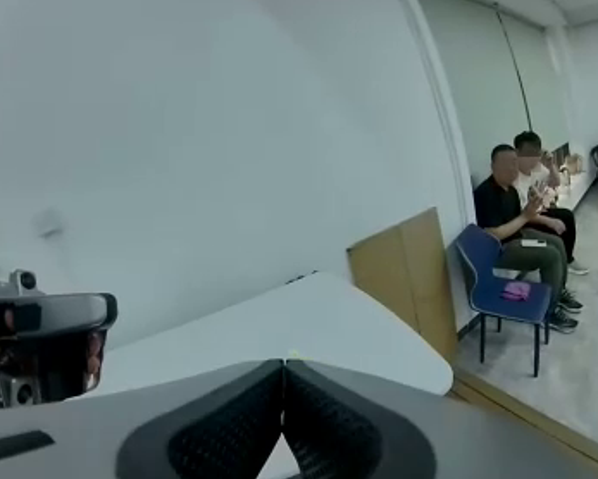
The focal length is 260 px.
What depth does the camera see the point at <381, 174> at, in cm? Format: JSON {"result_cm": 119.6}
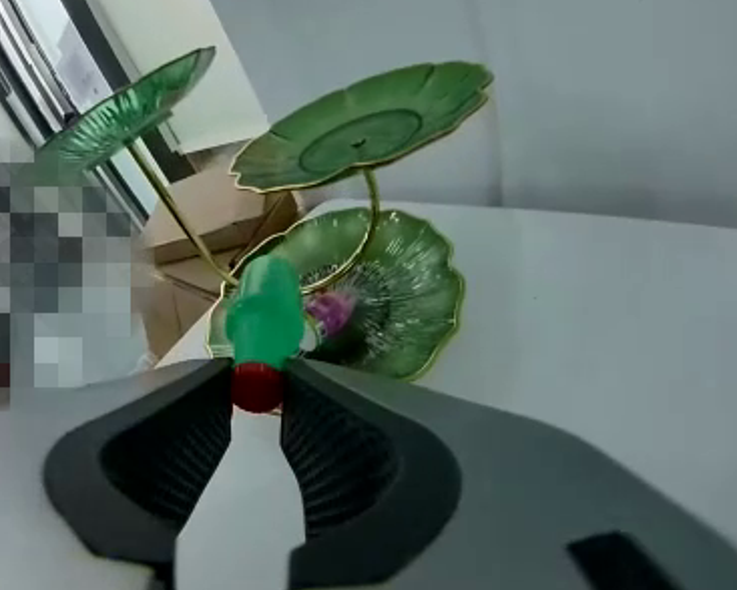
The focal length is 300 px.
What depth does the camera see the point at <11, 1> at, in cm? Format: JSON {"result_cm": 33.4}
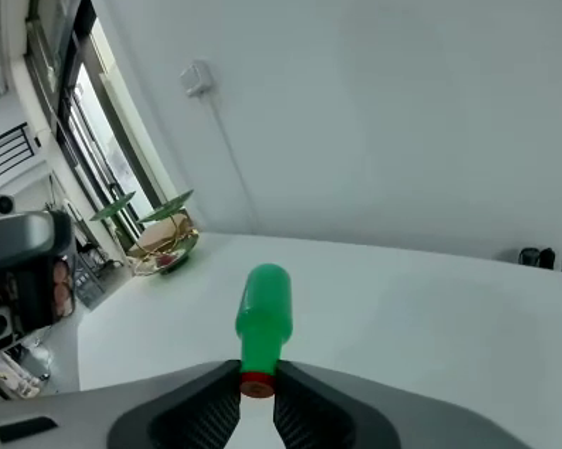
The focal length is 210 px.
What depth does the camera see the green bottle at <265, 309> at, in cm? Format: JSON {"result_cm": 11.2}
